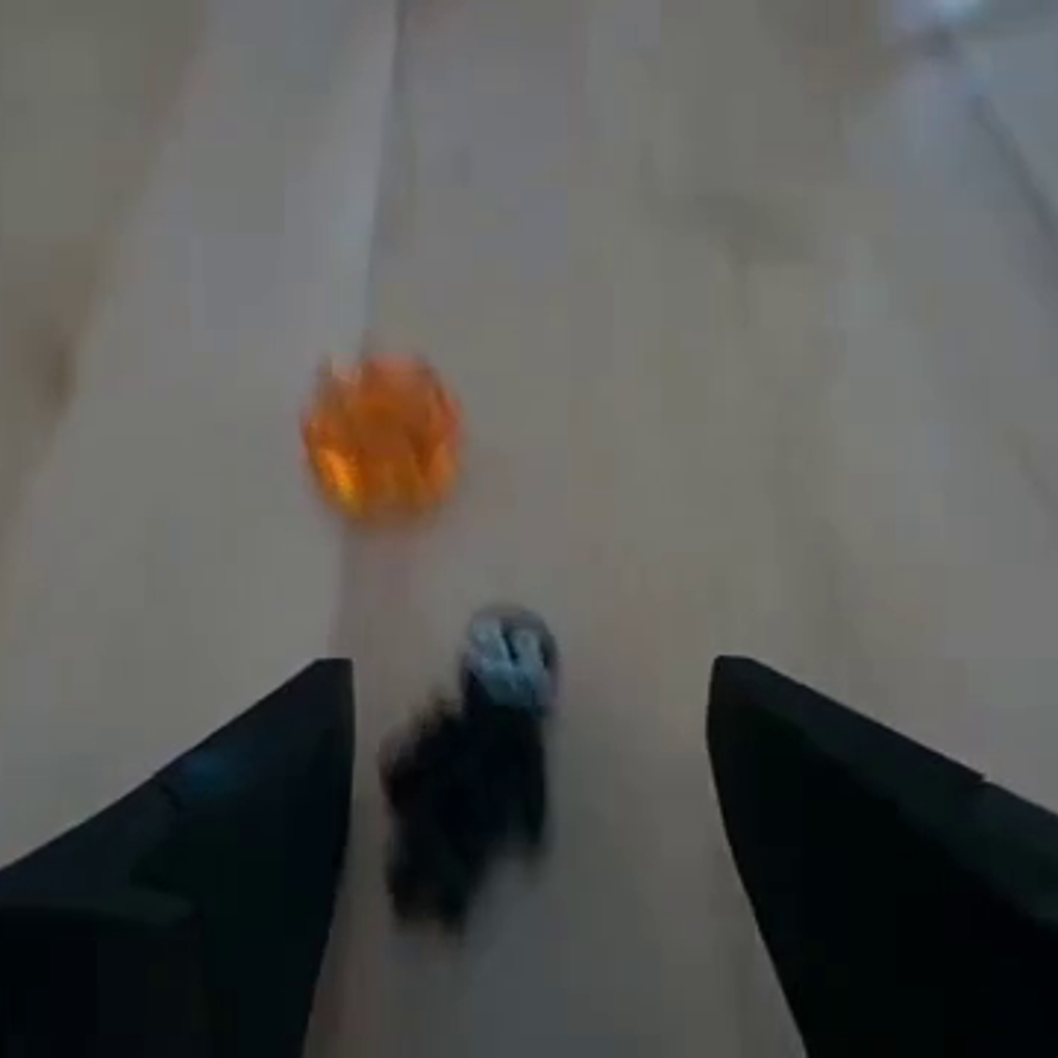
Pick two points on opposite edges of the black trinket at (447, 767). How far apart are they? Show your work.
True size ≈ 1.9 cm
Endpoints: (386, 763), (544, 774)
Apparent size = √((544 - 386)² + (774 - 763)²) = 158 px
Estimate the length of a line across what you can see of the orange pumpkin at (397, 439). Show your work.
True size ≈ 2.4 cm
Endpoints: (305, 448), (460, 434)
Apparent size = √((460 - 305)² + (448 - 434)²) = 156 px
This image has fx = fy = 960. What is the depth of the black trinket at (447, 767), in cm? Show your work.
Depth = focal length × true size / apparent size = 960 × 1.9 / 158 = 11.5 cm
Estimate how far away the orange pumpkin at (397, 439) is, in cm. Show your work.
Depth = focal length × true size / apparent size = 960 × 2.4 / 156 = 14.8 cm
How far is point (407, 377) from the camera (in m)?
0.16
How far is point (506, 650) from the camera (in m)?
0.13
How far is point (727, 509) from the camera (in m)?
0.15
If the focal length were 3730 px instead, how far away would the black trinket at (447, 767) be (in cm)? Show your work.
Depth = focal length × true size / apparent size = 3730 × 1.9 / 158 = 44.9 cm
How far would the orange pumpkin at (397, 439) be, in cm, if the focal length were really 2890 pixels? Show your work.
Depth = focal length × true size / apparent size = 2890 × 2.4 / 156 = 44.5 cm
